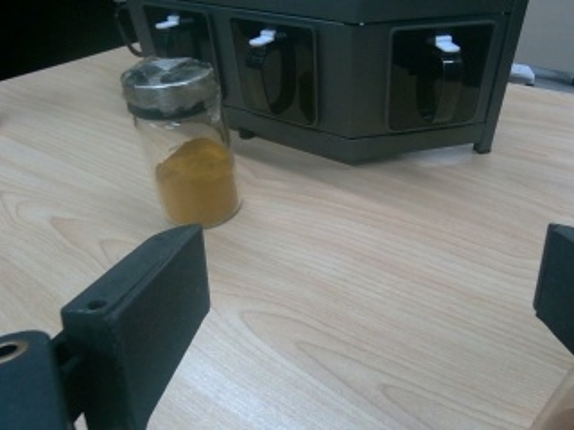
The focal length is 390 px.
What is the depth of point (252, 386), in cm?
19.4
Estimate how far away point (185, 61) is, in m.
0.25
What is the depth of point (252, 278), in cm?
25.0
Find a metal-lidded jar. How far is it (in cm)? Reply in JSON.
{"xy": [171, 92], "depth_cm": 22.5}
